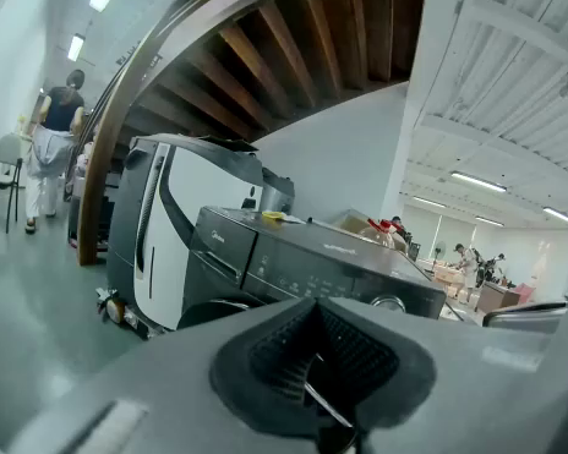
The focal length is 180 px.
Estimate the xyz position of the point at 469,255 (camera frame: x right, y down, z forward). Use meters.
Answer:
(4.095, 0.767, 2.941)

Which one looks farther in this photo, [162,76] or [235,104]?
[235,104]

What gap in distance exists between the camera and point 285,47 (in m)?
0.895

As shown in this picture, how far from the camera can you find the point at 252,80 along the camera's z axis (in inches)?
46.18

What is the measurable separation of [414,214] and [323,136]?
3.383 metres

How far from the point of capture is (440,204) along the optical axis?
3.375 meters

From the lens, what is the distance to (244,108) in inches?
55.58

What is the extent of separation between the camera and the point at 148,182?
688 millimetres

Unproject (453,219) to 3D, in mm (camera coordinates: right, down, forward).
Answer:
(3949, -77, 3277)

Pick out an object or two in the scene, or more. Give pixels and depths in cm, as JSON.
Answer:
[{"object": "washing machine", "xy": [312, 266], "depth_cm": 33.1}]

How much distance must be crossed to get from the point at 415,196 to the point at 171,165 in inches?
179.08

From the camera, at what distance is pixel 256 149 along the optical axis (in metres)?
0.873

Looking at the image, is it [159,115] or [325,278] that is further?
[159,115]

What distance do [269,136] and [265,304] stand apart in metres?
1.795

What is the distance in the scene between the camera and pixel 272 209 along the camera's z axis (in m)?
1.382

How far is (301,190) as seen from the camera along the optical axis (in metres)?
1.665

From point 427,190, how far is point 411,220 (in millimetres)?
835

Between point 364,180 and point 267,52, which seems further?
point 364,180
